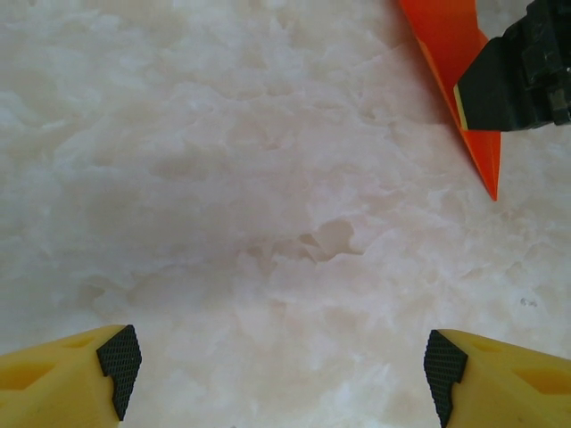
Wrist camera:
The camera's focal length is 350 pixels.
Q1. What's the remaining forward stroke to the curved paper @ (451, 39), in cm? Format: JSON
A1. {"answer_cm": 25.0}

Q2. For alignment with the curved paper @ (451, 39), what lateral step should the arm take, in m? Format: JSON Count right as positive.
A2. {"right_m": 0.137}

